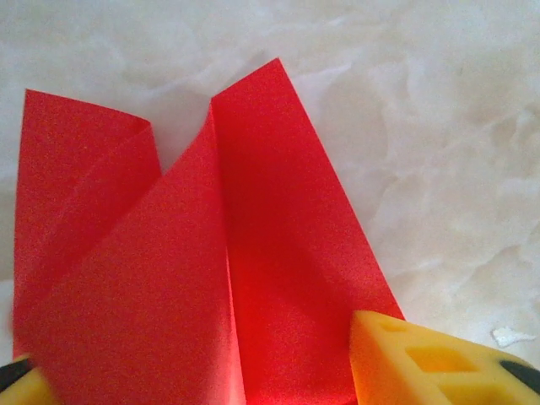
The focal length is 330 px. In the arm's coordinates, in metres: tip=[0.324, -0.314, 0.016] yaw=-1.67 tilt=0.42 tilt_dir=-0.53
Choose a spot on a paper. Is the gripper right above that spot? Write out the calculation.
Paper: at (229, 263)
Spot straight below the gripper: (266, 325)
Offset right in the image ~ -0.010 m
Offset up in the image ~ 0.017 m
Image right, in the arm's axes = (cos(yaw), sin(yaw)) = (cos(-1.67), sin(-1.67)) = (-0.099, -0.995)
Image up, in the arm's axes = (-sin(yaw), cos(yaw)) = (0.995, -0.099)
Move = offset right * image right + offset up * image up = -0.010 * (-0.099, -0.995) + 0.017 * (0.995, -0.099) = (0.018, 0.008) m
New position = tip + move = (0.324, -0.314) + (0.018, 0.008) = (0.342, -0.306) m
Distance to move = sqrt(0.018**2 + 0.008**2) = 0.01970 m
Lined up (within 0.02 m)? 0.01970 < 0.02, so yes
